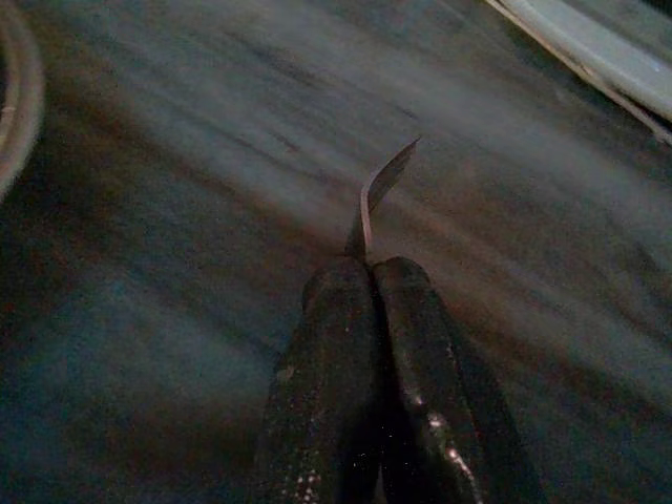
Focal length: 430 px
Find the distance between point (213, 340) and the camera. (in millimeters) About 96 mm.
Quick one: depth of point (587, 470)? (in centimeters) It's 10.3 cm away.
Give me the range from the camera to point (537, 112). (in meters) Somewhere near 0.192 m.
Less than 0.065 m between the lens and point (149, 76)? no
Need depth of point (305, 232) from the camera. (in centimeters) Somewhere near 11.8 cm.
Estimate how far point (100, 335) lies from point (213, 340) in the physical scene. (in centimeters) It's about 2.4 cm.
